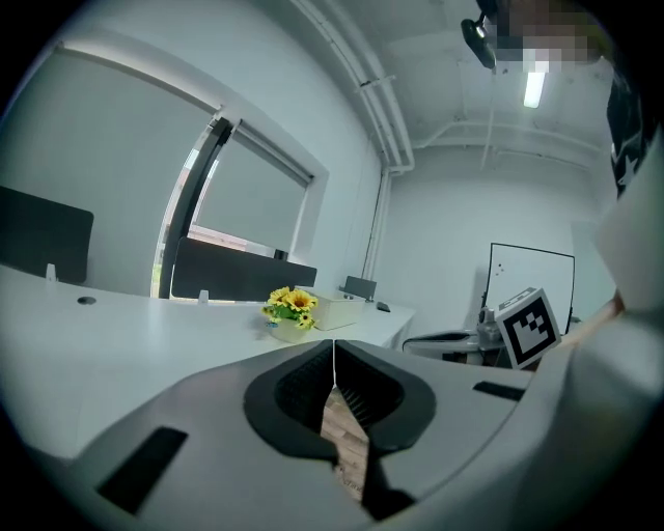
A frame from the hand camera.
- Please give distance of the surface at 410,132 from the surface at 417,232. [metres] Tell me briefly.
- approx 1.62 m
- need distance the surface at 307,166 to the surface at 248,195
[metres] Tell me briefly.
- Somewhere around 0.52 m.
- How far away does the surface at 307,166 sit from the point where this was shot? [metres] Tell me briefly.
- The camera is 1.08 m from the surface at 307,166.
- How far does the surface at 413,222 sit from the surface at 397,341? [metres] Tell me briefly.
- It's about 1.67 m.
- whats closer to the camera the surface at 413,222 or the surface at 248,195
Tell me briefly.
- The nearer one is the surface at 248,195.
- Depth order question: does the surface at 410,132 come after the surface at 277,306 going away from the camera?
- Yes.
